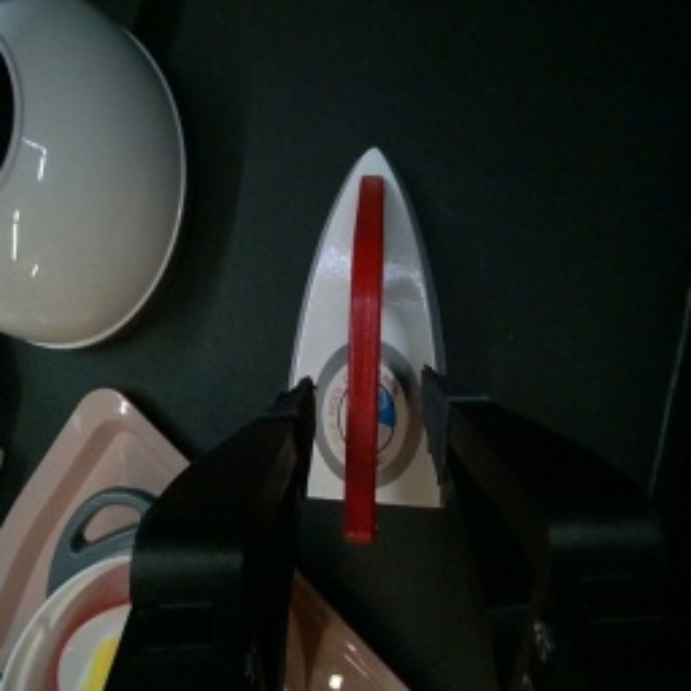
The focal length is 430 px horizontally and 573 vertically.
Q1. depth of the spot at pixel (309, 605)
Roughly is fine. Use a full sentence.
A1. Relative to the camera, the spot at pixel (309, 605) sits at a depth of 162 mm.

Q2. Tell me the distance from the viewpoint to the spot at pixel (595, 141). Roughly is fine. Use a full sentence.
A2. The spot at pixel (595, 141) sits 167 mm from the camera.

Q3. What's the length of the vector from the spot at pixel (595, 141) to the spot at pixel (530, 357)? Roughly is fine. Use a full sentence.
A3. Taking depth into account, the spot at pixel (595, 141) and the spot at pixel (530, 357) are 69 mm apart.

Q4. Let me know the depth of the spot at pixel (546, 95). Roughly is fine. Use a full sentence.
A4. The spot at pixel (546, 95) has a depth from the camera of 169 mm.

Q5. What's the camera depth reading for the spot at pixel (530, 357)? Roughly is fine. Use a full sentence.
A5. The camera sees the spot at pixel (530, 357) at a depth of 168 mm.

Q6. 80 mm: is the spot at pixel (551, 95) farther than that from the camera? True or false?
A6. True

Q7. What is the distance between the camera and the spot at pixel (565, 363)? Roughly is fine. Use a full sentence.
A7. The depth of the spot at pixel (565, 363) is 166 mm.

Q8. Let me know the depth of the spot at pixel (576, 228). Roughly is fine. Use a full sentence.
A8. The scene depth at the spot at pixel (576, 228) is 167 mm.

